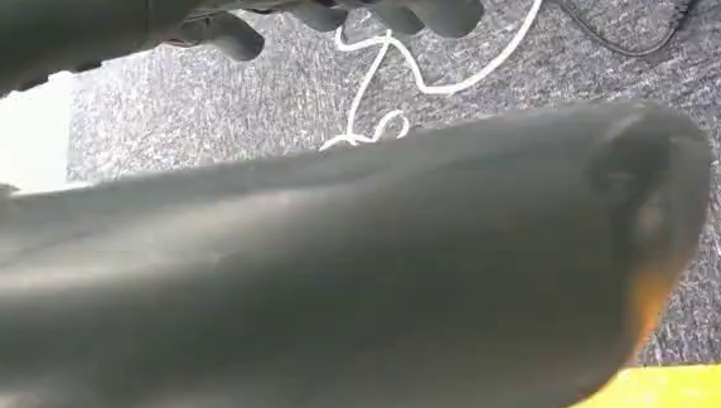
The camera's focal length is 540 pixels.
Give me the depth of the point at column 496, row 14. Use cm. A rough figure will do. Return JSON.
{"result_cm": 67}
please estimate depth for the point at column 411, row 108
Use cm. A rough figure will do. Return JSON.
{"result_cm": 72}
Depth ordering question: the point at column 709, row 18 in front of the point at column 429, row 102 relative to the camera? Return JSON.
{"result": true}
